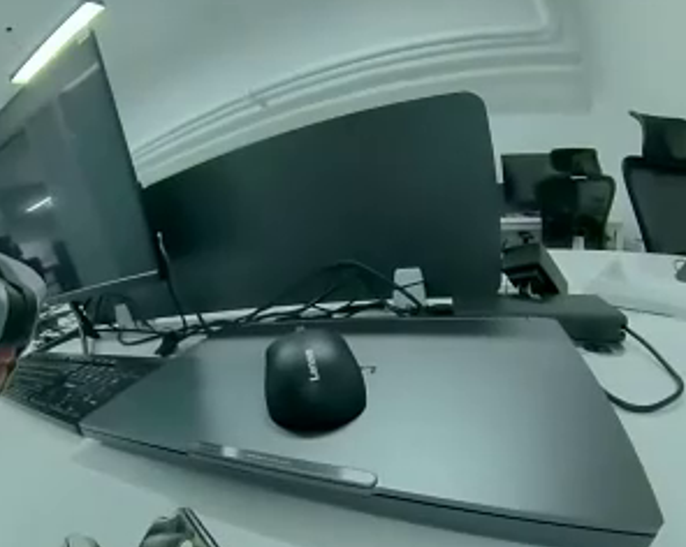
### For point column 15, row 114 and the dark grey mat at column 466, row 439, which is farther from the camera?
Point column 15, row 114.

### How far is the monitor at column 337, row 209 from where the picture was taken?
Approx. 49.8 cm.

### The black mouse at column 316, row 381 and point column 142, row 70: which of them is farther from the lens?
Point column 142, row 70.

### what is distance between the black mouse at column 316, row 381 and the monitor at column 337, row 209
Approx. 33.6 cm.

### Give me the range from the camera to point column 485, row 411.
Approx. 20.1 cm.

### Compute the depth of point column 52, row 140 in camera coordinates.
Approx. 42.0 cm.

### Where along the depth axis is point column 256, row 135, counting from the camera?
Approx. 359.6 cm.

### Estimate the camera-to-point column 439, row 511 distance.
Approx. 13.7 cm.

